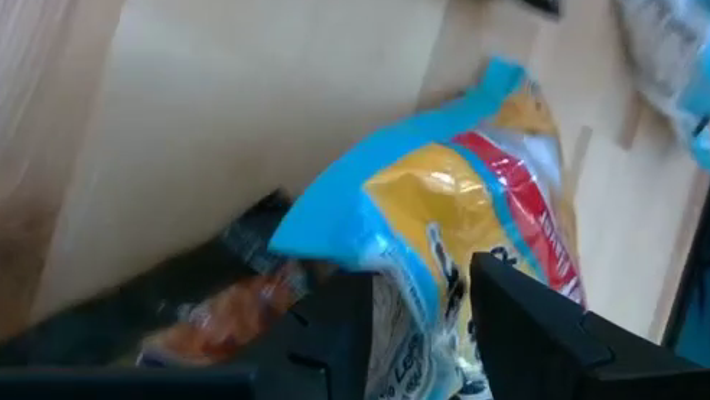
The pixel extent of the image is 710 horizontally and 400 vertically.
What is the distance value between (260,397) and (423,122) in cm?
10.0

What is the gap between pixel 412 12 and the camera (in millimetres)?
146

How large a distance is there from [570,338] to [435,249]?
40 millimetres

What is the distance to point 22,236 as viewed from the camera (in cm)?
10.4

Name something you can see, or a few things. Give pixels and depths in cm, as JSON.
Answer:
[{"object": "blue packet", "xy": [468, 204], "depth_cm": 10.8}]

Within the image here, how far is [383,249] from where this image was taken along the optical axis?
3.52 inches

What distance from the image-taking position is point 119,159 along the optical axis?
111 millimetres

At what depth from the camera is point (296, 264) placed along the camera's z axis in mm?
117

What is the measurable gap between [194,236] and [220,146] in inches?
0.95

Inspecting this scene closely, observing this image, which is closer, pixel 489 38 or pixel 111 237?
pixel 111 237

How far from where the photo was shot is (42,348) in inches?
4.02

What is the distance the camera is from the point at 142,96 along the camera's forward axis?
0.365 ft

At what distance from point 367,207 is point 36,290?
7.7cm

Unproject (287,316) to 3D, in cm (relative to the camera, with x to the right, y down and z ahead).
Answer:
(-1.0, 1.8, 7.4)

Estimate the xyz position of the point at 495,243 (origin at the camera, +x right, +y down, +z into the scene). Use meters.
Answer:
(0.035, 0.011, 0.115)

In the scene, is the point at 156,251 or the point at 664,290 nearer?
the point at 156,251

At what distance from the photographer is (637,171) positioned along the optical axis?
0.236 meters

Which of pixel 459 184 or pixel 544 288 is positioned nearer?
pixel 544 288
